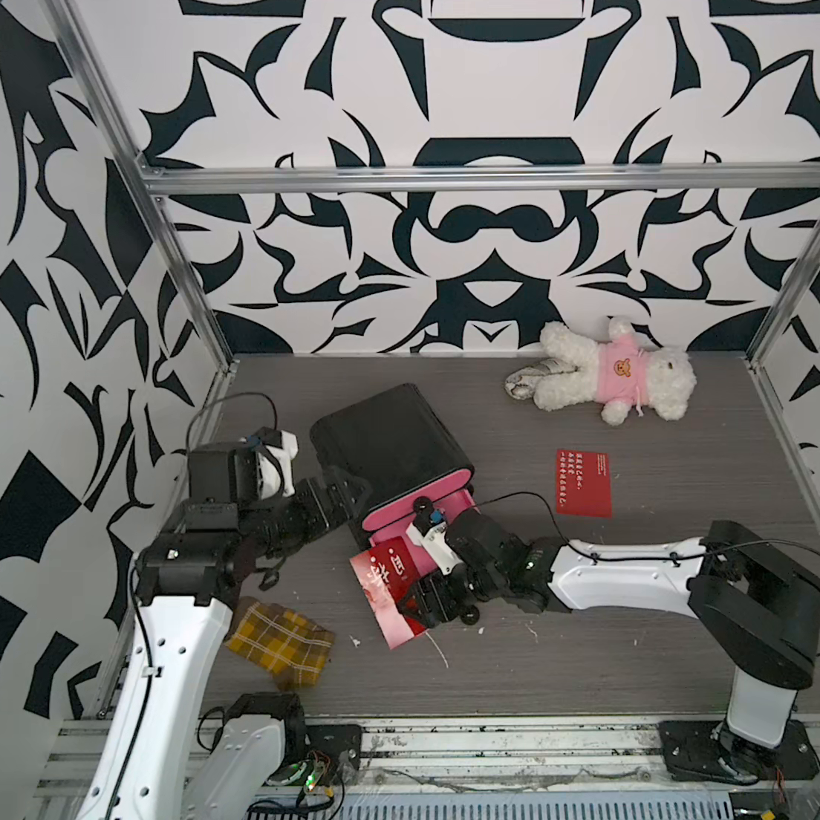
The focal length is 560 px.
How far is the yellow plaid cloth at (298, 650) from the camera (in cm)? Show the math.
Edge pixels: (268, 644), (328, 656)
True size: about 9.3 cm
Size in the image = sqrt((328 - 268)^2 + (656 - 644)^2) = 61 px
Depth = focal length * true size / size in the image = 560 * 9.3 / 61 = 85.4 cm
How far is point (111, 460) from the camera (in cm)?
89.7
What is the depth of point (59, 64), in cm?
78.6
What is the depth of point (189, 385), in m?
1.13
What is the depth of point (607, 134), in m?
0.91
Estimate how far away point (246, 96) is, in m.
0.85
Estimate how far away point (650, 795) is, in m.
0.73
